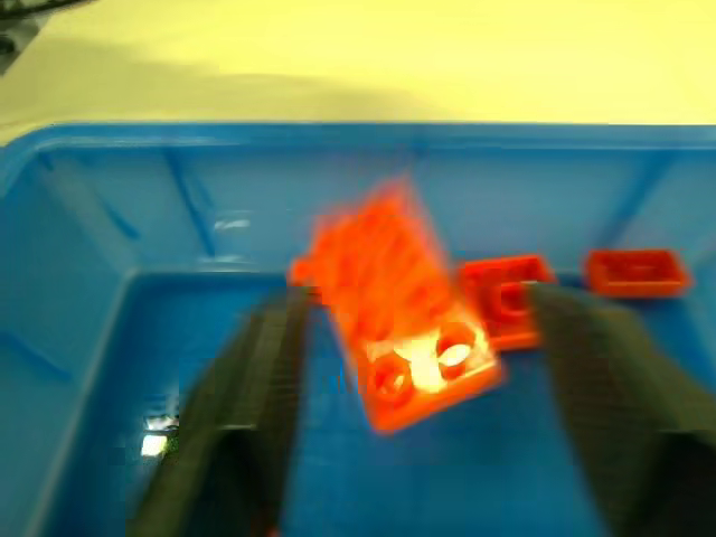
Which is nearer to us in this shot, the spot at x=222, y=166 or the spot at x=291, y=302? The spot at x=291, y=302
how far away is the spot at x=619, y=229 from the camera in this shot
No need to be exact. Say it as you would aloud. Eighteen centimetres
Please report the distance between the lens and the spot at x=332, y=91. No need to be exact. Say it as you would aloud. Twenty-eight centimetres
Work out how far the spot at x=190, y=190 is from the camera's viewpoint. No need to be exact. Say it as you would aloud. Sixteen centimetres
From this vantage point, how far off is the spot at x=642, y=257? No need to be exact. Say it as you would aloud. Eighteen centimetres
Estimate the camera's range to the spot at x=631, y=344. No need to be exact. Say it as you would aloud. Seven centimetres
